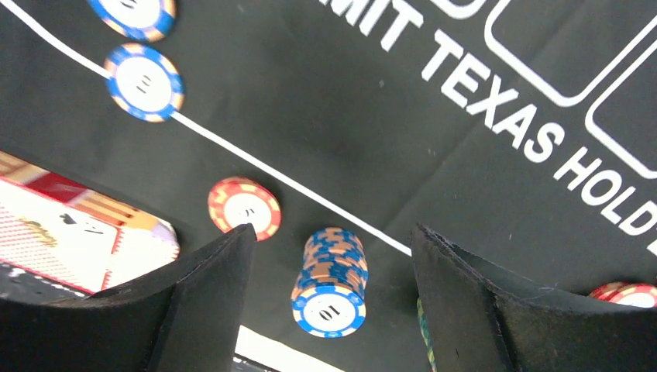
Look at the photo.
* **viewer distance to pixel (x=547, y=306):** 2.6 in
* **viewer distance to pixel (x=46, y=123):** 7.6 in
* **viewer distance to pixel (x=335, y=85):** 7.2 in
